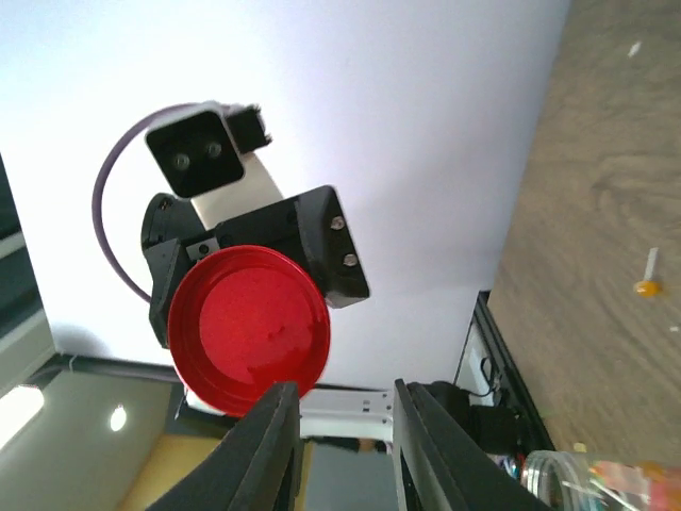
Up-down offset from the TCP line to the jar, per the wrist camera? Down by 159 mm
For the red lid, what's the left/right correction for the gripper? Left by 39 mm
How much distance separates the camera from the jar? 250 mm
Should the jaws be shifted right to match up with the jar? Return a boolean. True
